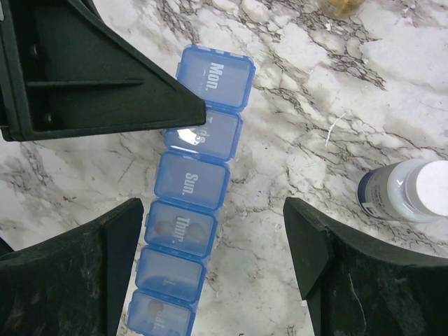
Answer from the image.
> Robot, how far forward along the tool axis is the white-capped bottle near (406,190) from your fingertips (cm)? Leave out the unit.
3.1
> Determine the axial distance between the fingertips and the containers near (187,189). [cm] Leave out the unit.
0.7
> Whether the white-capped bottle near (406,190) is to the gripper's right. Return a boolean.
true
